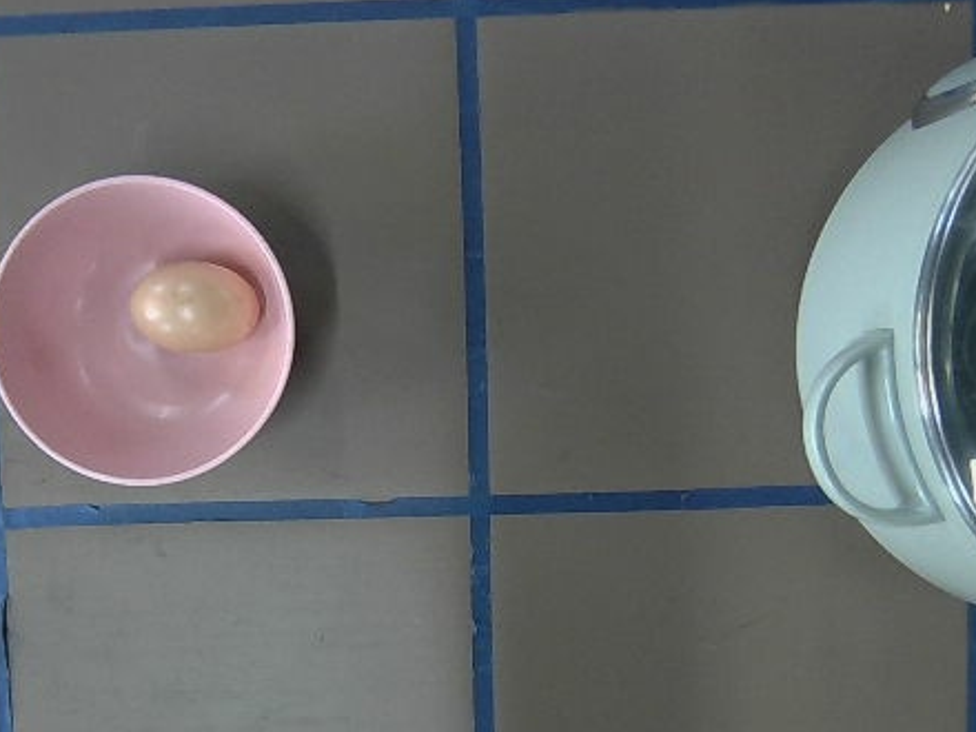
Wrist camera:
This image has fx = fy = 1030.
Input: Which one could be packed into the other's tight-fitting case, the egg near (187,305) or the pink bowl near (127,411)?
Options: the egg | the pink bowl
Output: the egg
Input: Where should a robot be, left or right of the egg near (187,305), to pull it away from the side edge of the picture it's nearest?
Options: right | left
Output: right
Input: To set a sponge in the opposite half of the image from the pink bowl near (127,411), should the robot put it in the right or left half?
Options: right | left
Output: right
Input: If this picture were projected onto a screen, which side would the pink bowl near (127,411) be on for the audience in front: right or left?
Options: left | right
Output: left
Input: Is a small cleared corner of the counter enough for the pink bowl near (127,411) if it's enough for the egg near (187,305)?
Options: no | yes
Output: no
